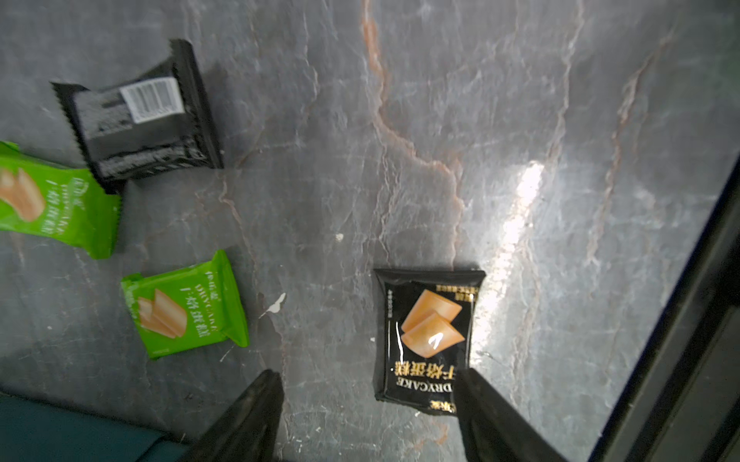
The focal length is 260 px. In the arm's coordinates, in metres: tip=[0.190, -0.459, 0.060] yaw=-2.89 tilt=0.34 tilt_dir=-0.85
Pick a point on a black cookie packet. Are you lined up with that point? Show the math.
Black cookie packet: at (428, 339)
Spot straight below the gripper: (381, 315)
Gap right in the image ~ 0.024 m
Gap up in the image ~ -0.004 m
Image right, in the arm's axes = (cos(yaw), sin(yaw)) = (cos(-2.89), sin(-2.89)) = (-0.969, -0.249)
Image up, in the arm's axes = (-sin(yaw), cos(yaw)) = (0.249, -0.969)
Move = gap right * image right + gap up * image up = 0.024 * (-0.969, -0.249) + (-0.004) * (0.249, -0.969) = (-0.024, -0.002) m
Target = tip + move = (0.190, -0.459) + (-0.024, -0.002) = (0.166, -0.461) m
Distance to move = sqrt((-0.024)**2 + (-0.002)**2) = 0.024 m
Lined up (within 0.02 m)? 0.024 >= 0.02, so no
